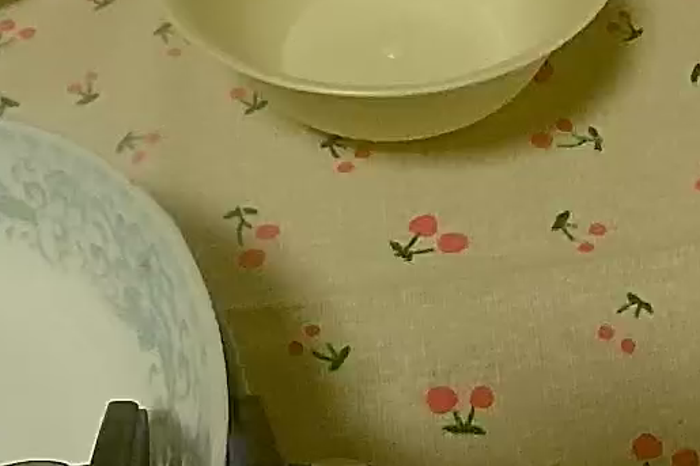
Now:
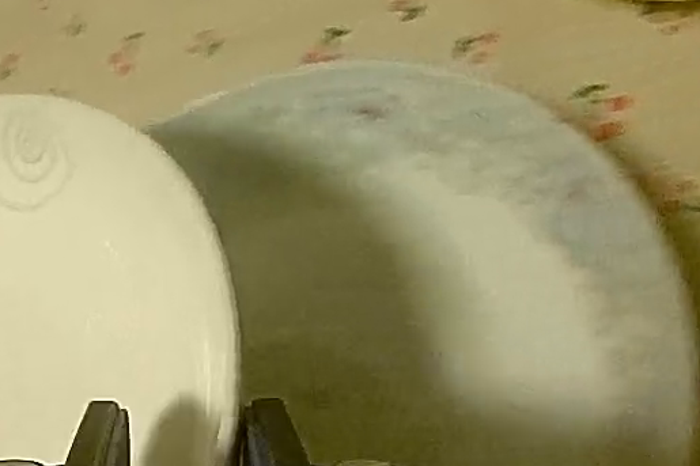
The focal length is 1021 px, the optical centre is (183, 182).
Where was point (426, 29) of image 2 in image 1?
[94, 116]
